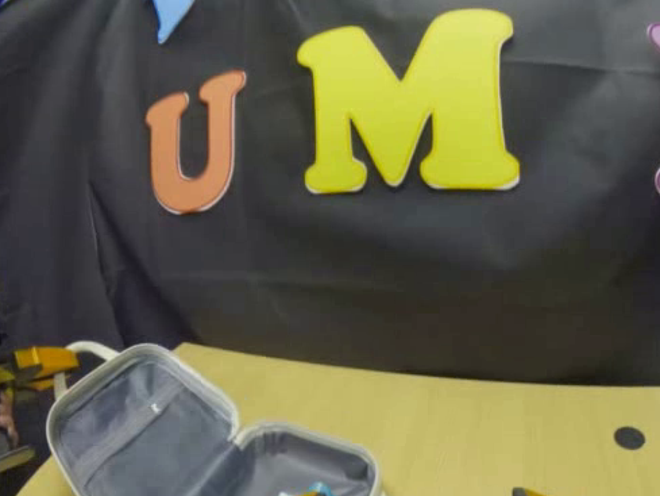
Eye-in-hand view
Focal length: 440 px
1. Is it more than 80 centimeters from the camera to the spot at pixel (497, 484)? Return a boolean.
false
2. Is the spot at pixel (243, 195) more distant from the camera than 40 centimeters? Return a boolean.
true
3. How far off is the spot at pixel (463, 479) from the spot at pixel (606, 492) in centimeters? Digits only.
22
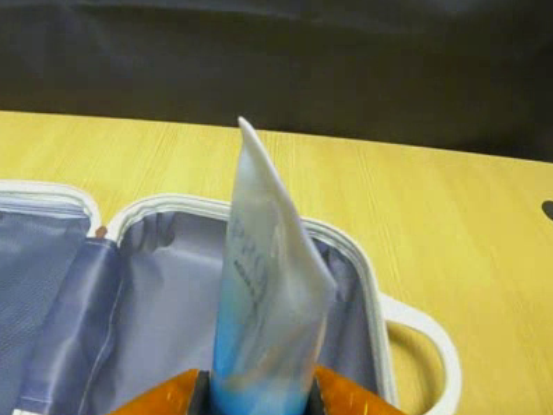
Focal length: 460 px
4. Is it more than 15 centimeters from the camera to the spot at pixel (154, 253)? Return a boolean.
true
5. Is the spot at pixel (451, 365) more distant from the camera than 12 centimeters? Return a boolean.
true
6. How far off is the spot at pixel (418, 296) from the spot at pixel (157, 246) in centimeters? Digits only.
24
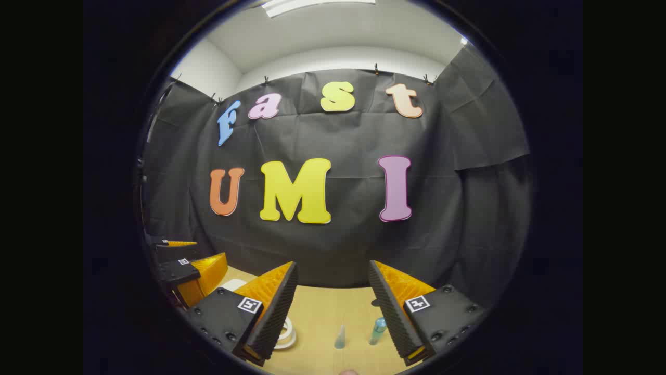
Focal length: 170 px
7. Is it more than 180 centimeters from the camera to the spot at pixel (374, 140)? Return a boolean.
false
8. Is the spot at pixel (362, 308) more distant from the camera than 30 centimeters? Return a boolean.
true
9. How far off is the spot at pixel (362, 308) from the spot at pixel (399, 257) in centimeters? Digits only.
35
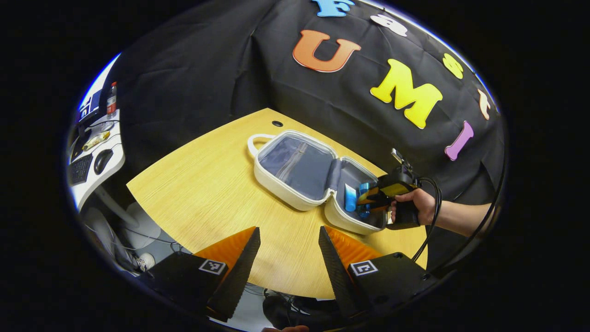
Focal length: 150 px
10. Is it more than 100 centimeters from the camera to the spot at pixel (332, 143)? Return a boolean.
false
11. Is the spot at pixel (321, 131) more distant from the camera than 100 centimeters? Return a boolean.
false
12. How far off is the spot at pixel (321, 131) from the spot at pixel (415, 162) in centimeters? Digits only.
58
